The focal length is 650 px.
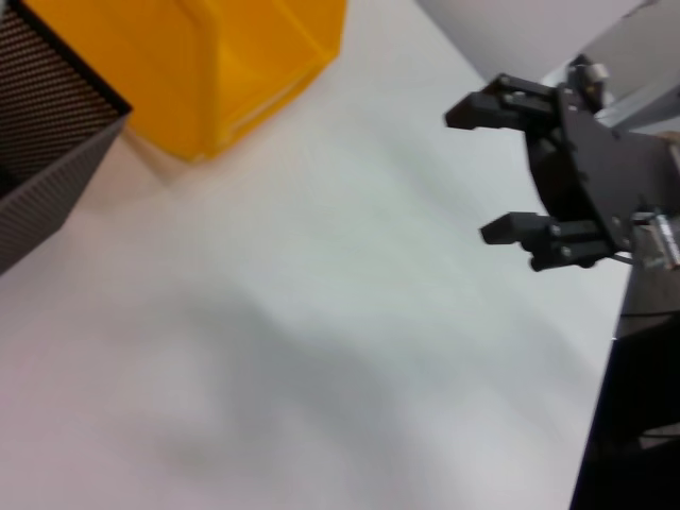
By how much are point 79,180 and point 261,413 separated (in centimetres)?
16.3

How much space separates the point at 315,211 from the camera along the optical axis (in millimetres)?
454

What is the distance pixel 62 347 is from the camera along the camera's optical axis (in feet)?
1.04

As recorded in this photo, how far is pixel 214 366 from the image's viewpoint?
36.0 cm

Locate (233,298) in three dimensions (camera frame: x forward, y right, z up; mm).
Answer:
(385, -59, -24)

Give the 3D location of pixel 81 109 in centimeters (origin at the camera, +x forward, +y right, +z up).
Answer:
(27.3, -10.5, 6.2)

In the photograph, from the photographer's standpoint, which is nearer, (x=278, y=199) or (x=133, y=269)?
(x=133, y=269)

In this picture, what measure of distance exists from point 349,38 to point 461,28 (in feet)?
0.63

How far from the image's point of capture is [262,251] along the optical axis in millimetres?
412

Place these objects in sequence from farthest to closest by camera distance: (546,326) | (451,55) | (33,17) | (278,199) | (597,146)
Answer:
(451,55), (546,326), (278,199), (597,146), (33,17)

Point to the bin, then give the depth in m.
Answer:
[211,75], 0.324 m

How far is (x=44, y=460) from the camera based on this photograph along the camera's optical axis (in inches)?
11.49

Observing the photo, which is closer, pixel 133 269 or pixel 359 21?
pixel 133 269

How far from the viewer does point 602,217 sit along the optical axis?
301 millimetres

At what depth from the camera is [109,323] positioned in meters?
0.34

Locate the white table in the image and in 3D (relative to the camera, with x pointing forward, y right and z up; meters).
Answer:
[320,351], at (0.406, -0.008, -0.059)

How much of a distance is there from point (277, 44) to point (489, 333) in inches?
10.51

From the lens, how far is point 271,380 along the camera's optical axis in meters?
0.38

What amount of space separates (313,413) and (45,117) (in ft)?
0.71
